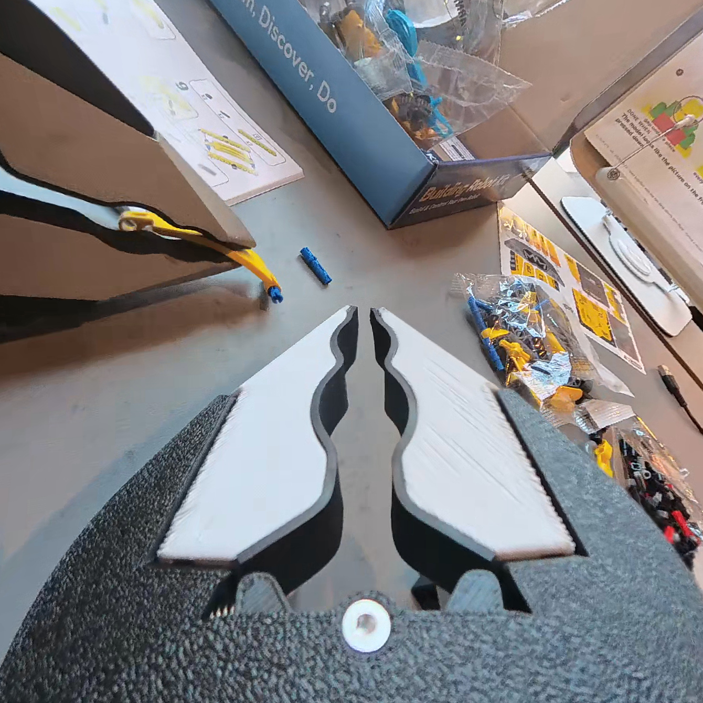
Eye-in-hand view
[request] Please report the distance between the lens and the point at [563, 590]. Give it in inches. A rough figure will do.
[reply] The depth is 2 in.
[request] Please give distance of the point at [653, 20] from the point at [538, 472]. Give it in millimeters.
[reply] Around 521 mm, point to point.
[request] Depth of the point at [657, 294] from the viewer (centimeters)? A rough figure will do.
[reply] Somewhere near 54 cm.
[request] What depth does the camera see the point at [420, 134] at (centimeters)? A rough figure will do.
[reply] Roughly 35 cm.
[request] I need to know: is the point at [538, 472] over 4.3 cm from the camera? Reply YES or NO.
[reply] YES
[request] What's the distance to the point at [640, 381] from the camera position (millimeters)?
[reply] Around 386 mm.
